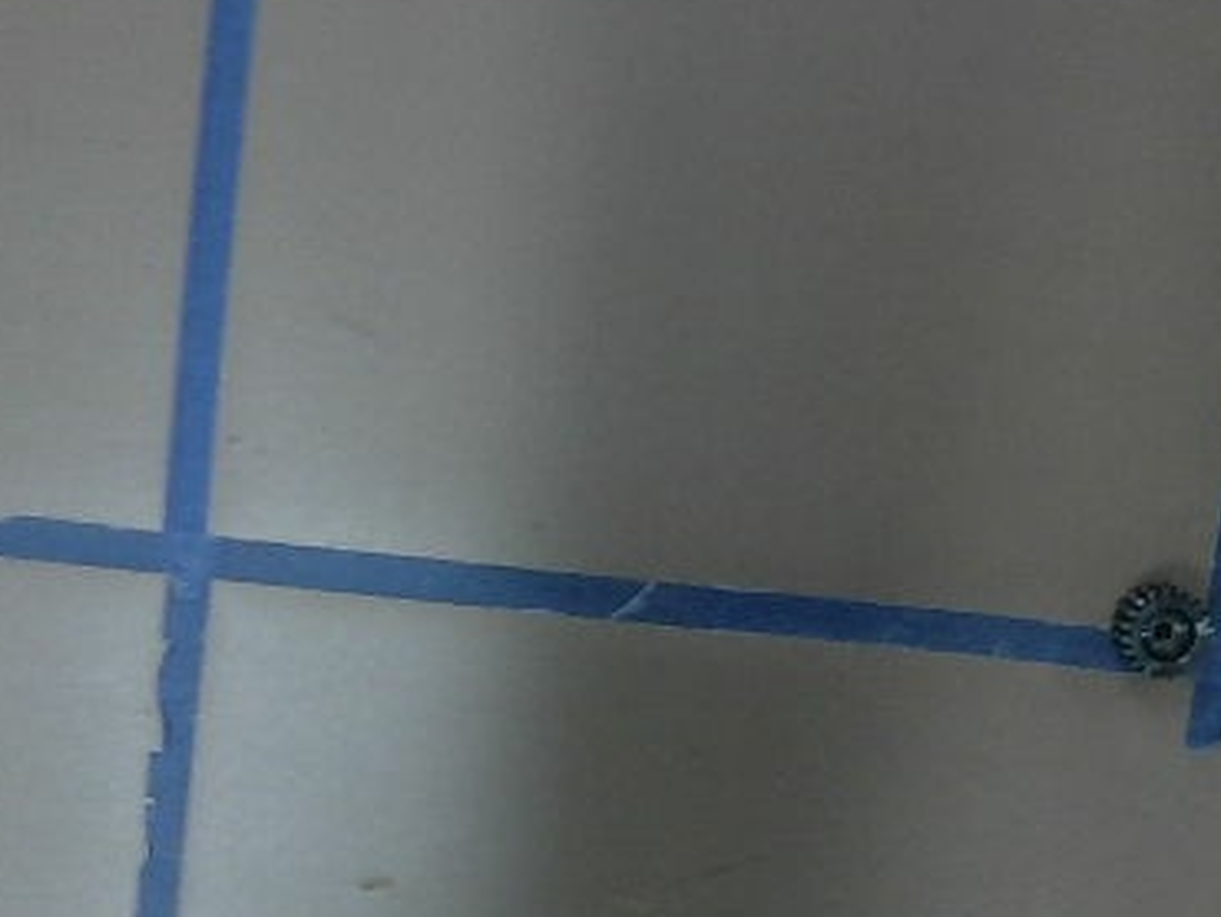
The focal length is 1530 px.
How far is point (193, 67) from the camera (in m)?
0.34
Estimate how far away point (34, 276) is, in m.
0.35
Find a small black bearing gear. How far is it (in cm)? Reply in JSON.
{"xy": [1163, 624], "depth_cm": 35.9}
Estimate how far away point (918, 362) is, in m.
0.35
